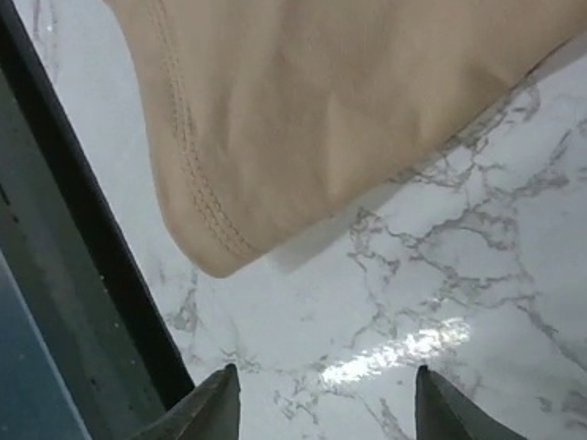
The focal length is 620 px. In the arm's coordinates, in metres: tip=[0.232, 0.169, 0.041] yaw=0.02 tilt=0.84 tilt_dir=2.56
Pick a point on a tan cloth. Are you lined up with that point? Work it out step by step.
Tan cloth: at (310, 57)
Where the gripper would land if it went straight down: (417, 337)
Offset right in the picture ≈ -0.027 m
Offset up in the picture ≈ 0.074 m
Picture right, in the arm's axes = (cos(yaw), sin(yaw)) = (cos(0.02), sin(0.02)) = (1.000, 0.020)
Picture up, in the arm's axes = (-sin(yaw), cos(yaw)) = (-0.020, 1.000)
Move = offset right × picture right + offset up × picture up = -0.027 × (1.000, 0.020) + 0.074 × (-0.020, 1.000) = (-0.028, 0.073) m
Goal = tip + move = (0.232, 0.169) + (-0.028, 0.073) = (0.204, 0.242) m
Length of the move = √((-0.028)² + 0.073²) = 0.078 m
Lined up (within 0.02 m)? 0.078 ≥ 0.02, so no
